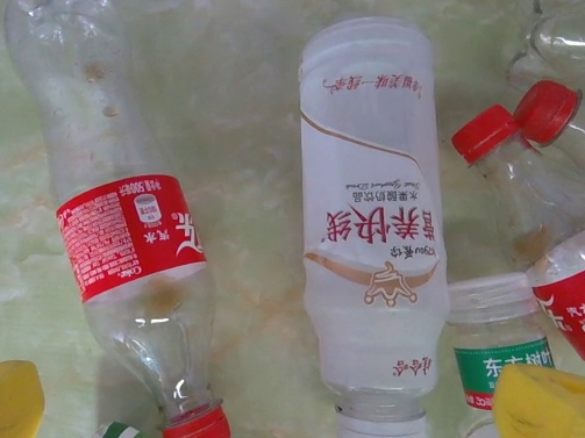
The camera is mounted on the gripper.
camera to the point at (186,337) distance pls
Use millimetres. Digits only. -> 206
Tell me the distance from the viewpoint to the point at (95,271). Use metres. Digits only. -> 0.194
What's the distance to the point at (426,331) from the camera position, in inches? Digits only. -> 7.7
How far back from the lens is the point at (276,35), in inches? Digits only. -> 11.0
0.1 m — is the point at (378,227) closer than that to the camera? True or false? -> False.
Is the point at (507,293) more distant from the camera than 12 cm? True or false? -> True.
